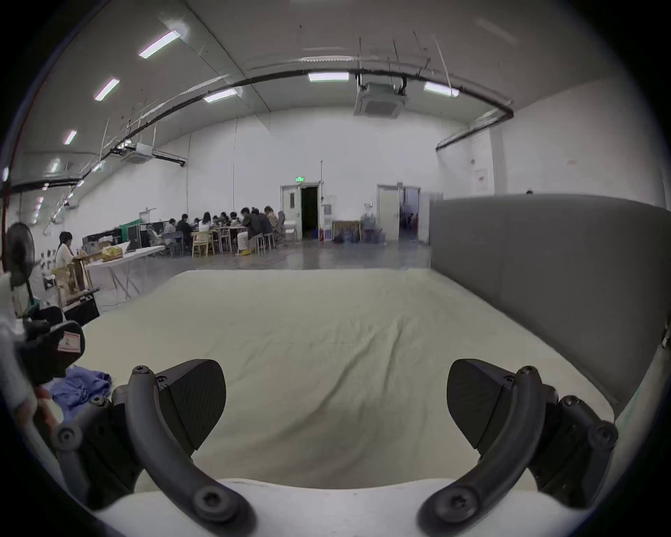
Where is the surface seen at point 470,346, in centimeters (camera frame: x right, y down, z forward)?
(41.8, 23.9, 49.3)

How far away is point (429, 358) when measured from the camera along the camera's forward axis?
471 millimetres

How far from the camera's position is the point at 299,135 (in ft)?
20.899

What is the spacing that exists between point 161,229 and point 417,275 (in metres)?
8.192

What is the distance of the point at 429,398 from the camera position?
34.3cm

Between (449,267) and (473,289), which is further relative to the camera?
(449,267)

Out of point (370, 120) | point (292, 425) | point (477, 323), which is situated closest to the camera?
point (292, 425)

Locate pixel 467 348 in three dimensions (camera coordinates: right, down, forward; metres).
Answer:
(0.400, 0.240, 0.485)

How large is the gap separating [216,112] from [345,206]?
6.459 m

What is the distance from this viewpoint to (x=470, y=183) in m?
6.734

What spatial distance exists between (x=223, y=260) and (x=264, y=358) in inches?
176.99

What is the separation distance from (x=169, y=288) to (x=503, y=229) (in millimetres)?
1834

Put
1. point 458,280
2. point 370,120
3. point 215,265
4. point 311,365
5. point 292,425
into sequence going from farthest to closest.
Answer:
point 370,120 > point 215,265 > point 458,280 > point 311,365 > point 292,425

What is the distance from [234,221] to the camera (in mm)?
4975

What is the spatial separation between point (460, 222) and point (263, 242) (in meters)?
5.107

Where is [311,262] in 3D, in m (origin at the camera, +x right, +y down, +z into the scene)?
(-0.508, -0.130, 4.145)

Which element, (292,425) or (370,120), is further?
(370,120)

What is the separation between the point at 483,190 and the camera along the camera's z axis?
6.174 m

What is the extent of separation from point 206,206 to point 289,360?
879.9 cm

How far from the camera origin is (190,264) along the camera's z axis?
12.717ft

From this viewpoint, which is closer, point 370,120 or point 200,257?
point 200,257

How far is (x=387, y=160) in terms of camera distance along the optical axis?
6655mm

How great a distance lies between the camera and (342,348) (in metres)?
0.541
